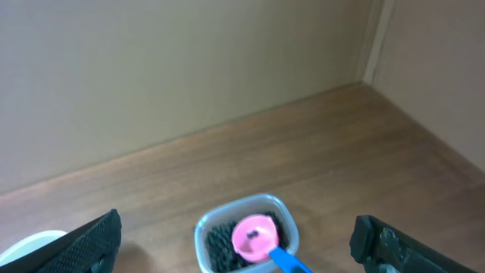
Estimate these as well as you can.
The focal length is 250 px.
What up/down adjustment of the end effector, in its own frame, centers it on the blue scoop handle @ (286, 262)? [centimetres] down by 22.9 cm
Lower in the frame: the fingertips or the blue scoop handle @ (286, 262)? the blue scoop handle @ (286, 262)
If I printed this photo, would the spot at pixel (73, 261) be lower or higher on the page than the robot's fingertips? lower
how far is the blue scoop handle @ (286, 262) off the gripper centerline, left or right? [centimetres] right by 6.4 cm
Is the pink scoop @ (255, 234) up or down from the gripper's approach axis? down
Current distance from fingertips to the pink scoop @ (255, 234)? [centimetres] 36.1 cm
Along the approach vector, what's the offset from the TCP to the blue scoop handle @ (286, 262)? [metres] 0.165 m
